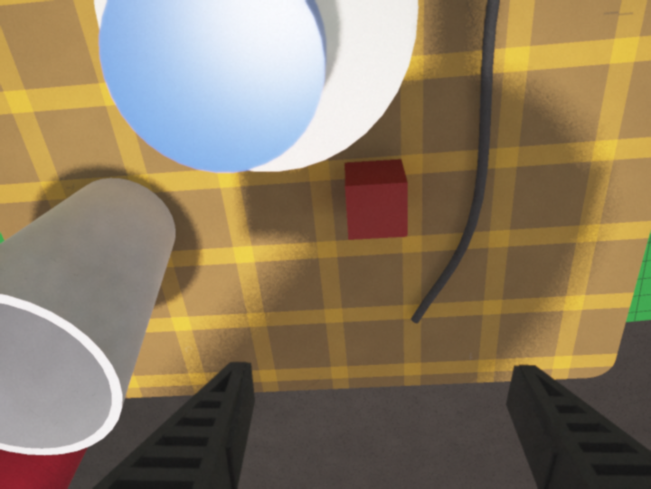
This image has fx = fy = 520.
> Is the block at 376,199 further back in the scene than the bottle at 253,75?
Yes.
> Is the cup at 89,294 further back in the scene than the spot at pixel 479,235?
No.
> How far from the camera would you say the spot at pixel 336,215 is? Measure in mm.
Depth: 234mm.
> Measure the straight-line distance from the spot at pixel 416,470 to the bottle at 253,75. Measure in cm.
I get 139.1cm.
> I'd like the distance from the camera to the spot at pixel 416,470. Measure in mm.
Maybe 1305mm.
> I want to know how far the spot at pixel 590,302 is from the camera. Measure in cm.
Approximately 25.6cm.
